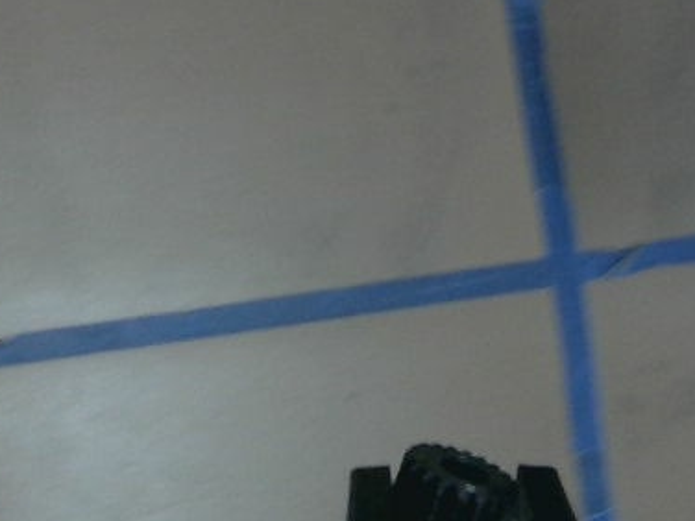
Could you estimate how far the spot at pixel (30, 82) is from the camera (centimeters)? 26.1 centimeters
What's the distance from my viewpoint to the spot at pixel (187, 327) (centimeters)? 27.6 centimeters
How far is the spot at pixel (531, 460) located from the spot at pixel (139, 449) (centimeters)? 12.7 centimeters
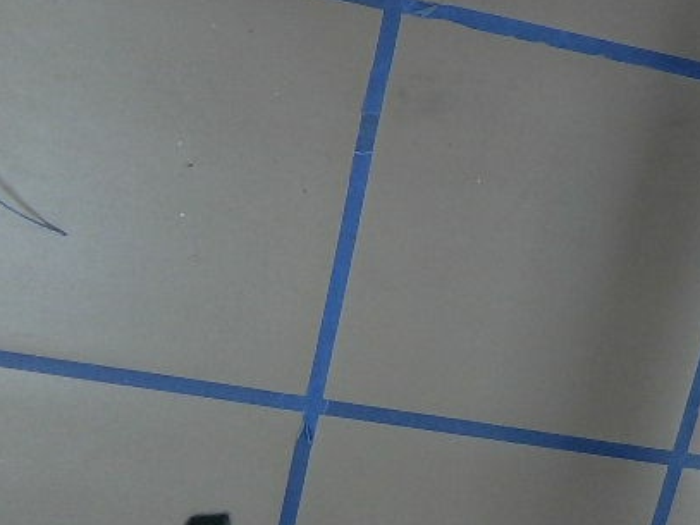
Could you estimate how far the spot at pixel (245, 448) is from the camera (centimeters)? 49.6 centimeters
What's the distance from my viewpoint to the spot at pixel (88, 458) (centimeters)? 49.3 centimeters
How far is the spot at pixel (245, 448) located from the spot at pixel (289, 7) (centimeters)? 26.0 centimeters
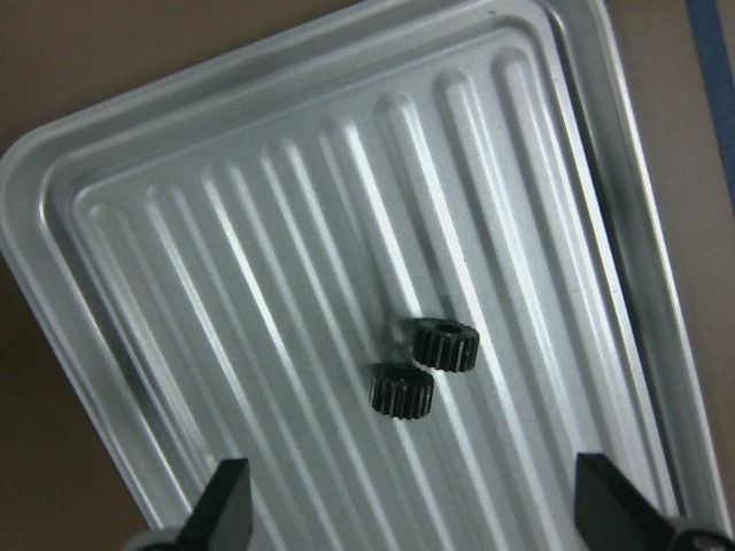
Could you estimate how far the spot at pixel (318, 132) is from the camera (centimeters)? 17.8 centimeters
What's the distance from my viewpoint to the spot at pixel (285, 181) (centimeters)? 18.0 centimeters
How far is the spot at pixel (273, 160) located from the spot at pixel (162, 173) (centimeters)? 3.7 centimeters
